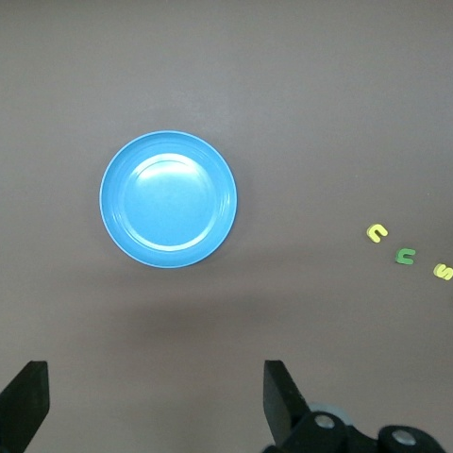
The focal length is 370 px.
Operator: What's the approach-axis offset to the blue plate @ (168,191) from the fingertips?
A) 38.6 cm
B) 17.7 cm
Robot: A
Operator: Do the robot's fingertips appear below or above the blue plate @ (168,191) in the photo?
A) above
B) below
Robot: B
